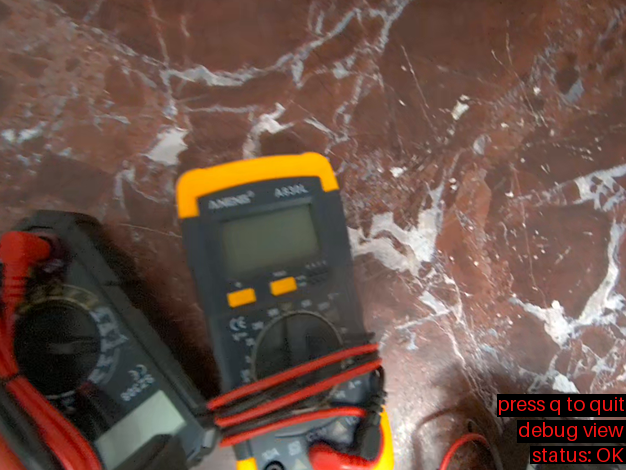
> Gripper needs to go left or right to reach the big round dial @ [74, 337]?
Left, I think.
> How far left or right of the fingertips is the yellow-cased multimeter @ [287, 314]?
3.0 cm to the left, more or less.
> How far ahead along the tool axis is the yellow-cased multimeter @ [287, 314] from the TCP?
Estimated 6.2 cm.
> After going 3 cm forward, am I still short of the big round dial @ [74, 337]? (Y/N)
Y.
